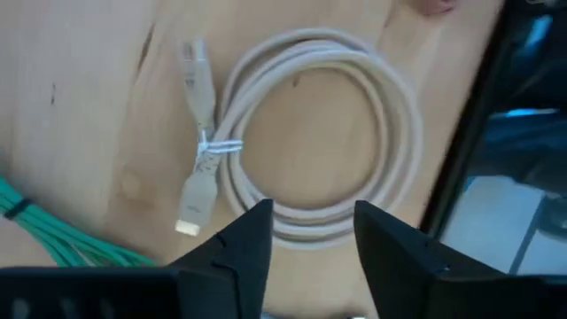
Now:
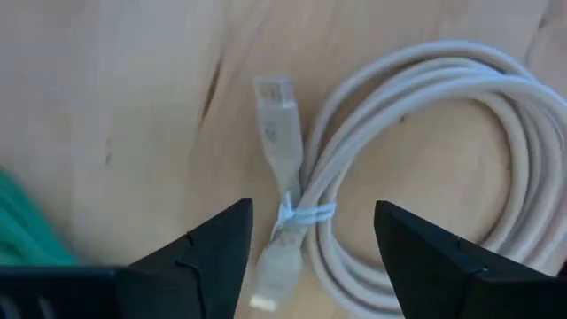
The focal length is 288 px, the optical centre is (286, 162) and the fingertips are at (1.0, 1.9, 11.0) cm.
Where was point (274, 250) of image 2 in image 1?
[193, 177]
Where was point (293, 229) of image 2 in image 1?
[208, 158]
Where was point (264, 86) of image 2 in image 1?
[185, 45]
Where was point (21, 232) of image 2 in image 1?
out of view
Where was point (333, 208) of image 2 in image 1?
[241, 144]
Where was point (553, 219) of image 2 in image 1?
[405, 166]
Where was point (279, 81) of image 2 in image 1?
[196, 41]
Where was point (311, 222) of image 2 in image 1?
[223, 153]
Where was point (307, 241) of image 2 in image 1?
[221, 170]
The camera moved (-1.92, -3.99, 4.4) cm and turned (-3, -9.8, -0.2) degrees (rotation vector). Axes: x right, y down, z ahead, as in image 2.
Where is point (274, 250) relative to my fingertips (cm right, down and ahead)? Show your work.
Match in image 1: (193, 177)
Lens distortion: small
Corrected for the turn = (193, 177) rotated by (3, 9.8, 0.2) degrees = (245, 161)
Disparity in y = 161 − 250 = -89 px
Pixels from centre = 161 − 162 = -1 px
Depth = (focal length × move down − pixels from centre × move ahead) / disparity = (288 × (-3.99) − (-1) × 4.4) / (-89) = (-1149.12 − (-4.4)) / (-89) = -1144.72 / (-89) = 12.9 cm
Right of the camera = (x − centre x) × depth / focal length = (274 − 286) × 12.9 / 288 = -0.5 cm
Down from the camera = (y − centre y) × depth / focal length = (250 − 162) × 12.9 / 288 = 3.9 cm
From the fingertips = (right, down, depth) − fingertips = (-0.5, 3.9, 12.9) − (1.0, 1.9, 11.0) = (-1.5, 2.0, 1.9) cm
Would closing now pinch that exact spot? no
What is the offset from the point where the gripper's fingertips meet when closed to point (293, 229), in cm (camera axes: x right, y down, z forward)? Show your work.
Match in image 1: (208, 158)
Lens distortion: small
Corrected for the turn = (208, 158) rotated by (3, 9.8, 0.2) degrees = (259, 143)
Disparity in y = 143 − 229 = -86 px
Pixels from centre = 143 − 162 = -19 px
Depth = (focal length × move down − pixels from centre × move ahead) / disparity = (288 × (-3.99) − (-19) × 4.4) / (-86) = (-1149.12 − (-83.6)) / (-86) = -1065.52 / (-86) = 12.4 cm
Right of the camera = (x − centre x) × depth / focal length = (293 − 286) × 12.4 / 288 = 0.3 cm
Down from the camera = (y − centre y) × depth / focal length = (229 − 162) × 12.4 / 288 = 2.9 cm
From the fingertips = (right, down, depth) − fingertips = (0.3, 2.9, 12.4) − (1.0, 1.9, 11.0) = (-0.7, 1.0, 1.4) cm
Would closing now pinch that exact spot? maybe
